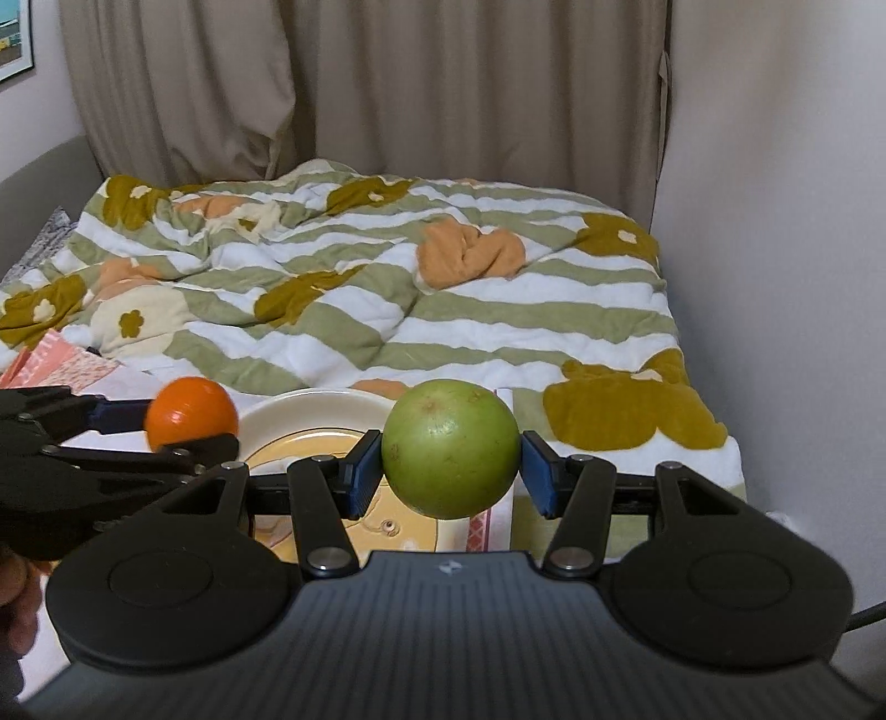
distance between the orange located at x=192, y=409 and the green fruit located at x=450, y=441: 148mm.
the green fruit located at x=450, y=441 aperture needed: 42mm.
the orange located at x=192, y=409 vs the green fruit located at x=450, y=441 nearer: The green fruit.
